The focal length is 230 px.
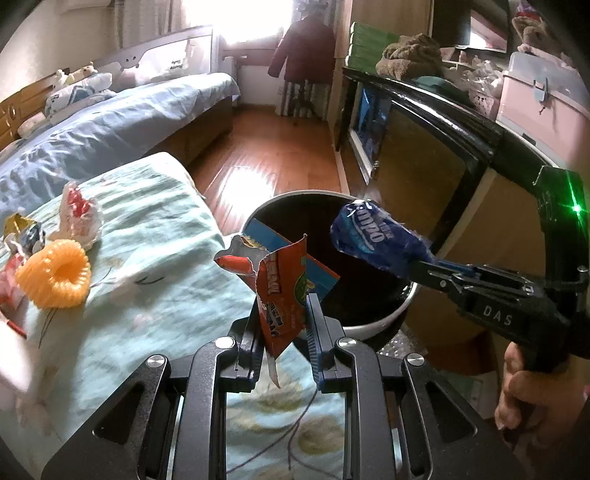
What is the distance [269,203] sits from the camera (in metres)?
0.280

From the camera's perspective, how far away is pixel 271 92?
211.1 cm

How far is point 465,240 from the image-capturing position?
26.1 cm

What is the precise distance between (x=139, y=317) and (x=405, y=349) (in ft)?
1.457

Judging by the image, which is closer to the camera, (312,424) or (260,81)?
(312,424)

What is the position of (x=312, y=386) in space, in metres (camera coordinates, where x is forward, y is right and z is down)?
(0.124, 0.018, 0.092)

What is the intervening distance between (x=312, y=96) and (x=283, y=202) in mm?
2241

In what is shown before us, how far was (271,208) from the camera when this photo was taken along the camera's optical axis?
0.284 m

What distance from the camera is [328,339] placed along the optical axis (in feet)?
0.270

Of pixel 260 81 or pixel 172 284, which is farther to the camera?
pixel 260 81

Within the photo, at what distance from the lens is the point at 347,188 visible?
1.002 meters

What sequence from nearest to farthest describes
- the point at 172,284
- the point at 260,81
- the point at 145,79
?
the point at 172,284 < the point at 145,79 < the point at 260,81

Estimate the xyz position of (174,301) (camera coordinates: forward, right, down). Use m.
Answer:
(0.157, -0.084, 0.045)

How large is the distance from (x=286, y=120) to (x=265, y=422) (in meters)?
2.334

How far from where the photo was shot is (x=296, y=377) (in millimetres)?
128

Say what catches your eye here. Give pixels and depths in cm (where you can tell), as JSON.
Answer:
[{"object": "white bin", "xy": [372, 325], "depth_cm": 16.9}, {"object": "torn orange wrapper", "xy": [278, 292], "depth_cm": 9.3}, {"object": "pale green blanket", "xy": [159, 236], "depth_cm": 20.2}, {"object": "orange coiled ring", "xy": [55, 273]}]

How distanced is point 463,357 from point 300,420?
71.9 cm

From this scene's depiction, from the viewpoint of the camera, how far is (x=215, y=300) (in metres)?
0.162
